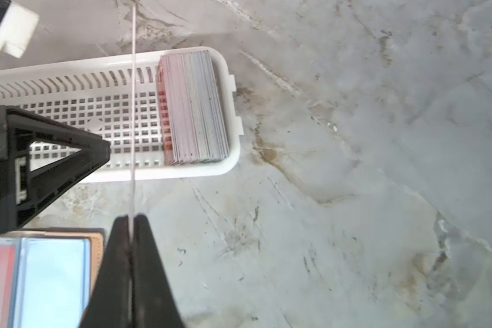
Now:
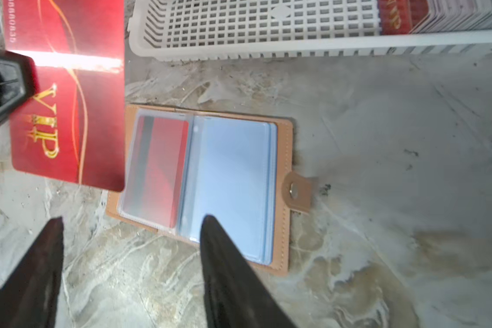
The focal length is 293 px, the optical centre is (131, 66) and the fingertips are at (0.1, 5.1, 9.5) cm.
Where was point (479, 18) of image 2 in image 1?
[201, 160]
